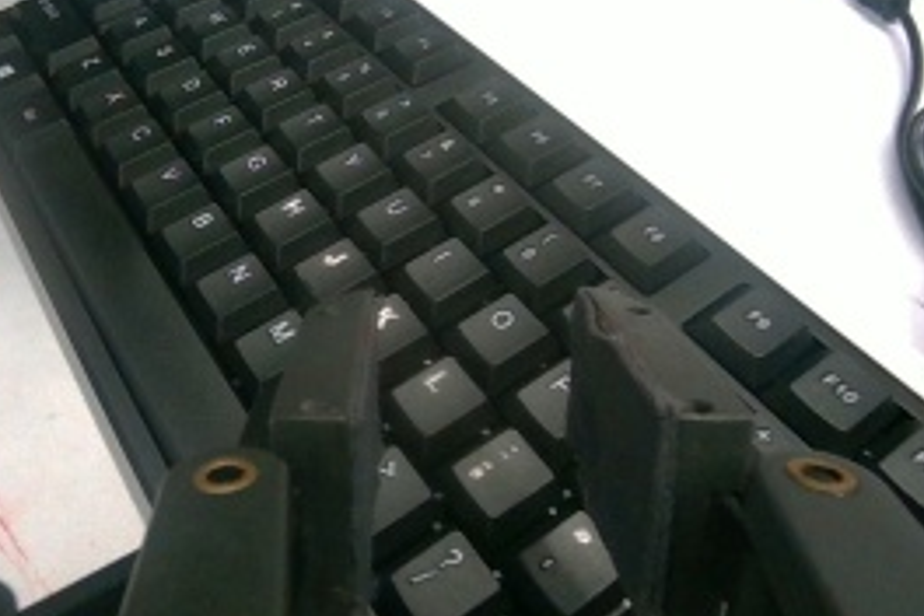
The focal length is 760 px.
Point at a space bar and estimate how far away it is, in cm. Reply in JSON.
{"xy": [190, 407], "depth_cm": 14.7}
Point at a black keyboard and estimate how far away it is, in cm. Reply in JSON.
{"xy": [264, 145], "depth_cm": 18.6}
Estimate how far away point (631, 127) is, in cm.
21.5
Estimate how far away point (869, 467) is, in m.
0.131
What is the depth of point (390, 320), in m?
0.154
